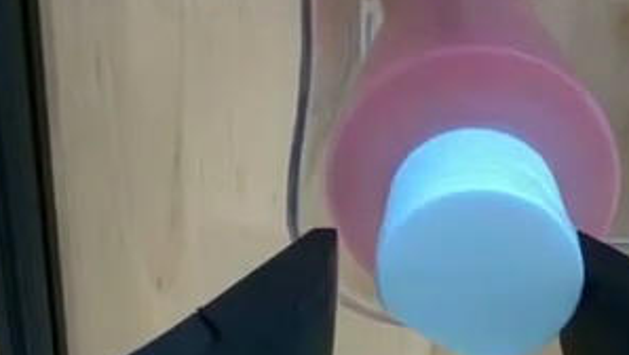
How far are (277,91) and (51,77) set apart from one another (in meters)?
0.084

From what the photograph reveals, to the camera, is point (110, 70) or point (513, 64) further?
point (110, 70)

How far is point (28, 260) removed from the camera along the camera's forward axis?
0.279 m

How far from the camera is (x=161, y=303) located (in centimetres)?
30.1

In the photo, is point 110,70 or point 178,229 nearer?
point 110,70

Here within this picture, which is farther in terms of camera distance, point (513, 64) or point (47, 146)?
point (47, 146)

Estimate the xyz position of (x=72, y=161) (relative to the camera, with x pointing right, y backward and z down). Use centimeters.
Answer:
(-9.3, -27.6, -0.7)

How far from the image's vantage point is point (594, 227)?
0.115 meters

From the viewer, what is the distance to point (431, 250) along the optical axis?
0.283 feet

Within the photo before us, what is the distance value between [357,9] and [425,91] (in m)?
0.136

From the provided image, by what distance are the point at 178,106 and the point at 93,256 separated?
0.256ft

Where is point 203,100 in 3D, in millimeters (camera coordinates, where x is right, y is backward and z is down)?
(-41, -259, -29)

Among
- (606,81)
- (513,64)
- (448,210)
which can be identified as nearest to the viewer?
(448,210)

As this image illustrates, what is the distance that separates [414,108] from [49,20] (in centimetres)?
18.5

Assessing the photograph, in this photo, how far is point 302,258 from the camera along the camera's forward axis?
93 millimetres

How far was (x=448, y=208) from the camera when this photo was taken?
84 mm

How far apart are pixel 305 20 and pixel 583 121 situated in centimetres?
14.8

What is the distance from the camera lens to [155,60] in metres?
0.255

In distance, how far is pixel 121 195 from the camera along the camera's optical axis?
0.920 feet

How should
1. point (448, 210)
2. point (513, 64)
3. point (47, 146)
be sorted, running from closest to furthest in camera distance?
point (448, 210) < point (513, 64) < point (47, 146)

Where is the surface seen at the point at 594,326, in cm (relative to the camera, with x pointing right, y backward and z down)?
(3.6, -8.6, 1.9)

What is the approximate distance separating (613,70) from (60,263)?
233mm

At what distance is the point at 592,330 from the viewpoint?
0.087 metres
